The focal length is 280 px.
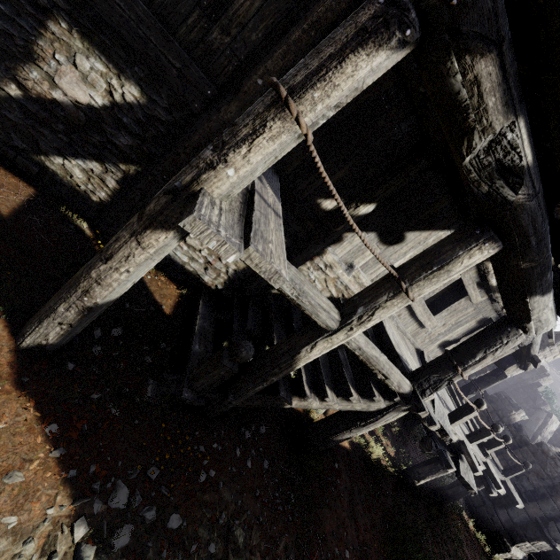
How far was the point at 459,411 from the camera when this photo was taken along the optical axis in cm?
568

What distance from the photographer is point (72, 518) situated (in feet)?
8.47

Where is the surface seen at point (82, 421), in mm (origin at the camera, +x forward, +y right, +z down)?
(3010, -2093, 1500)

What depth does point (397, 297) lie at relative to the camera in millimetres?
3225

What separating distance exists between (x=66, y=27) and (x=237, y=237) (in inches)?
133

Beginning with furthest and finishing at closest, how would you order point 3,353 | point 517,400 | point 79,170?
point 517,400, point 79,170, point 3,353

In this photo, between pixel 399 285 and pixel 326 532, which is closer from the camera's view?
pixel 399 285

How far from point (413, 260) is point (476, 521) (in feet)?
45.8

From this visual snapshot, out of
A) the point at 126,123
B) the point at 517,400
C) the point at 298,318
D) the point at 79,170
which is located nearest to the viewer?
the point at 126,123

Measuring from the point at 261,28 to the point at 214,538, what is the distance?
6.18m

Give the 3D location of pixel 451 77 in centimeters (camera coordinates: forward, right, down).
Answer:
(201, 121, -143)

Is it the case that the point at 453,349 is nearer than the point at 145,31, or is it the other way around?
the point at 145,31

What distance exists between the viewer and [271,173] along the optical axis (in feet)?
13.2

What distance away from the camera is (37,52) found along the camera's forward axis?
327cm

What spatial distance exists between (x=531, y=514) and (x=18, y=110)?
18.0 m

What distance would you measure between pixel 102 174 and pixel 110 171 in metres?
0.13

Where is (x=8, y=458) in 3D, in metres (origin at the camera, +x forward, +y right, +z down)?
(2.48, -2.38, 1.56)

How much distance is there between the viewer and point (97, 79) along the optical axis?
3453 millimetres

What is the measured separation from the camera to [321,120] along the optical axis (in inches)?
82.4

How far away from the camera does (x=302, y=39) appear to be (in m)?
3.41

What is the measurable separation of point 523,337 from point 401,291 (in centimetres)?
257

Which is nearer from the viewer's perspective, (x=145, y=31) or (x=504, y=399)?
(x=145, y=31)

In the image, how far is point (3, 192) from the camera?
3749 mm
